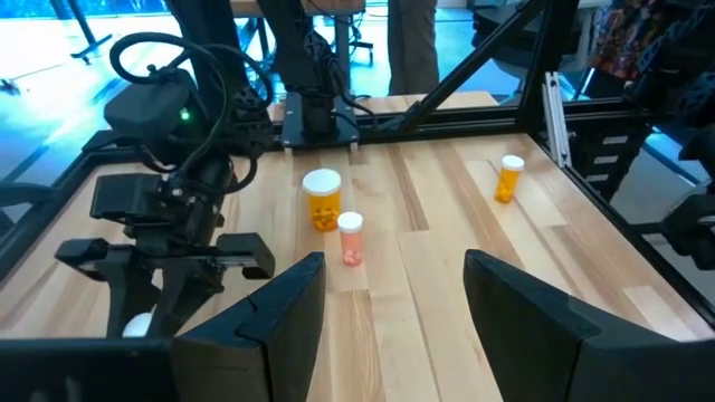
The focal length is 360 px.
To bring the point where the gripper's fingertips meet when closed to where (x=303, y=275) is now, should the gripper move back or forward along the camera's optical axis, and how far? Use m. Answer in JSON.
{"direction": "back", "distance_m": 0.023}

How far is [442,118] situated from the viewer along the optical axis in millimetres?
640

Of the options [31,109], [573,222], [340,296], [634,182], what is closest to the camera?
[340,296]

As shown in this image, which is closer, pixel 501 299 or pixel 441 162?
pixel 501 299

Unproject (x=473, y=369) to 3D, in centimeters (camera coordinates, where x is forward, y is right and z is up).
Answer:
(31.7, 9.8, -14.5)

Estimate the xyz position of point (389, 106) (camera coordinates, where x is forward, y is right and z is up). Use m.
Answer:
(0.708, 0.055, 0.192)

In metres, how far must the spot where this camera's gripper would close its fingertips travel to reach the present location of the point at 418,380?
0.243

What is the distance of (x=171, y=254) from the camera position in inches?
11.90

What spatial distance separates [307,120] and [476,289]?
0.529 meters

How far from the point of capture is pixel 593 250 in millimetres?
421

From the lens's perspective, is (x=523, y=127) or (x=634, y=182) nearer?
(x=523, y=127)

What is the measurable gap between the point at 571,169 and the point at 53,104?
11.497 feet

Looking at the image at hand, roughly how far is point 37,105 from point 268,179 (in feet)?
10.632

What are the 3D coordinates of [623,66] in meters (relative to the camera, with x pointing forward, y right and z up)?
(2.292, 1.683, 0.885)

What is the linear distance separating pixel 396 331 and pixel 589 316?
300mm

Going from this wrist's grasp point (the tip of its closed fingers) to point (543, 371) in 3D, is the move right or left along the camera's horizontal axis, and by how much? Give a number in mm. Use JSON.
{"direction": "right", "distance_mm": 24}

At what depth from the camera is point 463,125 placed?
2.046 ft

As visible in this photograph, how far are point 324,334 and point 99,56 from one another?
4337mm

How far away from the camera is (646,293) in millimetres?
374

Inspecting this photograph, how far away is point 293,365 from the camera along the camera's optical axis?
74 millimetres

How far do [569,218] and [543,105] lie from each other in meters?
0.226

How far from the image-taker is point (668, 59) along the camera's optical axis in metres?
0.599

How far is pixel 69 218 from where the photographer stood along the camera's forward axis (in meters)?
0.478

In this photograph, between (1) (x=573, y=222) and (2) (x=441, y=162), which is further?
(2) (x=441, y=162)

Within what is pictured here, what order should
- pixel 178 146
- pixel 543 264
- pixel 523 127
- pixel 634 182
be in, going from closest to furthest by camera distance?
pixel 178 146, pixel 543 264, pixel 523 127, pixel 634 182

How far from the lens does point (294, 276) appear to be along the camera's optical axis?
0.282ft

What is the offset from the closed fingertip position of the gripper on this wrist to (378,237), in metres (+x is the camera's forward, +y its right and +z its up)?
(0.334, 0.011, -0.021)
